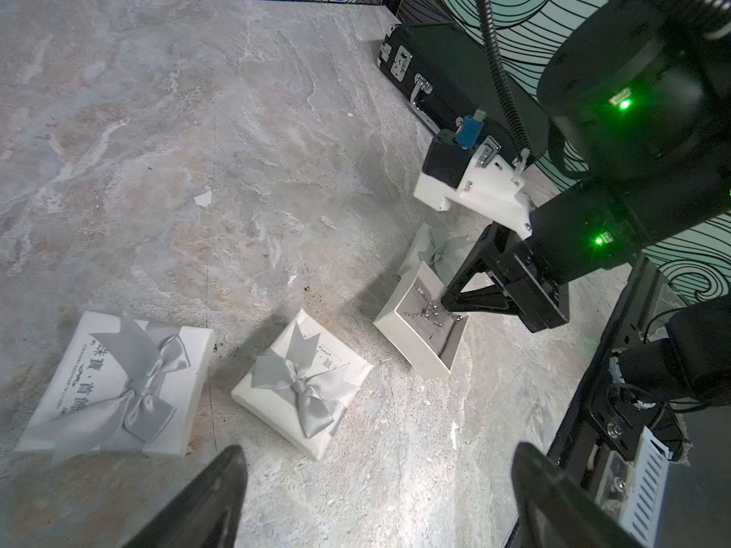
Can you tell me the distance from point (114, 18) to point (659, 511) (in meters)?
0.794

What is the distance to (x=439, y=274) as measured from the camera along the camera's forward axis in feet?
1.110

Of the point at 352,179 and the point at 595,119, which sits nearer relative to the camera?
the point at 595,119

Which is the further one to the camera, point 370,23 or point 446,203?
point 370,23

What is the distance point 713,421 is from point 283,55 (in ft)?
2.548

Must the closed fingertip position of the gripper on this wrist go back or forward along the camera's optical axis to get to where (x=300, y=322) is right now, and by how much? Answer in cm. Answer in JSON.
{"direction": "forward", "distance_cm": 14.6}

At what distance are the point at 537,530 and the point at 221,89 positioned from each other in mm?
460

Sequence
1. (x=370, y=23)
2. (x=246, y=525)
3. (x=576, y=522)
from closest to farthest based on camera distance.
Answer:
(x=576, y=522), (x=246, y=525), (x=370, y=23)

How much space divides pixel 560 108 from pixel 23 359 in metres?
0.350

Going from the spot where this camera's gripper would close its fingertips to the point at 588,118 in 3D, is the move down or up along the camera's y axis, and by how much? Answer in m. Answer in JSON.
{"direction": "up", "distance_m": 0.124}

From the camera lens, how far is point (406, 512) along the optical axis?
0.236 m

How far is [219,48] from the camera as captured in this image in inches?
16.26

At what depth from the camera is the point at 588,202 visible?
7.56 inches

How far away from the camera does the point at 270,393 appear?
20.8 cm

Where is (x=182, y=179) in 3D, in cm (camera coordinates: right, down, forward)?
(-17.6, -8.5, 30.6)

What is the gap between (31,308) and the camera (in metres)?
0.221

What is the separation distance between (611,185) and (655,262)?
0.547 meters

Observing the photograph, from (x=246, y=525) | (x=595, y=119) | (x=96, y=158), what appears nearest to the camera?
(x=595, y=119)

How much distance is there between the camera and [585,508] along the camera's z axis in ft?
0.211

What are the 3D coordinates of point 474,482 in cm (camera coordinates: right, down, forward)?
(9.6, 17.1, 26.3)

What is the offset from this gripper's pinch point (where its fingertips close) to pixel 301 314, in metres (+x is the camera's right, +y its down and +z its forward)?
(-0.054, -0.022, 0.149)

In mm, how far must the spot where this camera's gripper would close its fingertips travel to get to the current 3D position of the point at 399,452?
184

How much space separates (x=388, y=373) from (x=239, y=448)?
7.98 inches

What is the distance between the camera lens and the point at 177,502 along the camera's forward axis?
7.2cm

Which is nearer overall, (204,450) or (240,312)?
(204,450)

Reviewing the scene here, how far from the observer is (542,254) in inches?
8.60

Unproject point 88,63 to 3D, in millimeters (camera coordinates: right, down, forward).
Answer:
(-284, -203, 333)
